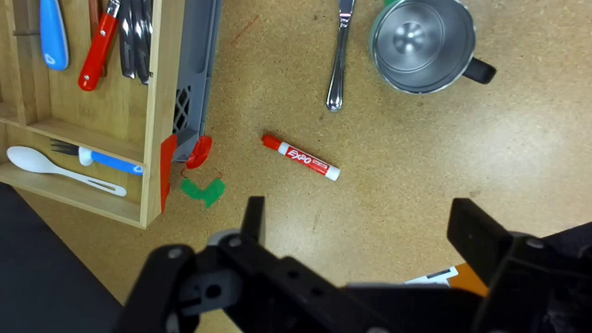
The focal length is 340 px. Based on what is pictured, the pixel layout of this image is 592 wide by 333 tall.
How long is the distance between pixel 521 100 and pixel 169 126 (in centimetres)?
42.2

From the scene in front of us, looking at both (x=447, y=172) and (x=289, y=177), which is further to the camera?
(x=289, y=177)

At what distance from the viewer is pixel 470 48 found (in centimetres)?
30.5

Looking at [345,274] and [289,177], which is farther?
[345,274]

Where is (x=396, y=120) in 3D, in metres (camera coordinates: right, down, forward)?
(0.134, -0.063, 0.454)

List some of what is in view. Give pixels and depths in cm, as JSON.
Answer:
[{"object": "mug", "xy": [455, 53], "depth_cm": 33.9}, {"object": "red-and-white marker", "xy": [302, 157], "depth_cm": 49.5}, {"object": "knife", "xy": [340, 63], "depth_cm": 43.2}]

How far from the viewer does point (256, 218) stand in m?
0.134

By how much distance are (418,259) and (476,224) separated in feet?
1.508

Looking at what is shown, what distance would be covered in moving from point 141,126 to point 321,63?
233mm

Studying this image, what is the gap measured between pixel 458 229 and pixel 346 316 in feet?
0.328

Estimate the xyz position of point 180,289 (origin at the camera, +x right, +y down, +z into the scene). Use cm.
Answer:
(-3.3, 3.4, 9.6)

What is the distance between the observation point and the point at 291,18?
42.7cm

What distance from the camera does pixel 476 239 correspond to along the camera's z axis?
0.450 feet

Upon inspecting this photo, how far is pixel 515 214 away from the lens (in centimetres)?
48.4

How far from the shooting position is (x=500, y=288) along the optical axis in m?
0.086

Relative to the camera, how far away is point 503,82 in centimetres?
41.0

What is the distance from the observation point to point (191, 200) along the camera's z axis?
590 millimetres

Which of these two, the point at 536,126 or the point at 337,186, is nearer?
the point at 536,126
